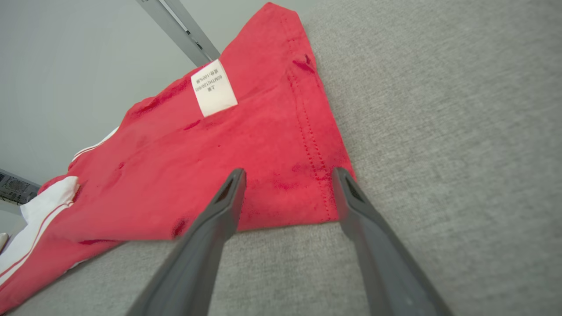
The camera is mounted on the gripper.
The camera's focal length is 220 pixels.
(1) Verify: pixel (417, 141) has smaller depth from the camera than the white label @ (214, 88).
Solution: Yes
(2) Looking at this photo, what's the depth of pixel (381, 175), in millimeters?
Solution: 94 millimeters
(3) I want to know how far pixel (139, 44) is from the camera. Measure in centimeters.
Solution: 54.3 centimeters
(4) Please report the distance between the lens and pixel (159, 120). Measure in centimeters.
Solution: 21.6 centimeters
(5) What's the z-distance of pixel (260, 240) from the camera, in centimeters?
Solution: 10.5 centimeters
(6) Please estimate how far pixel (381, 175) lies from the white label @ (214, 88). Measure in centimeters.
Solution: 12.4 centimeters
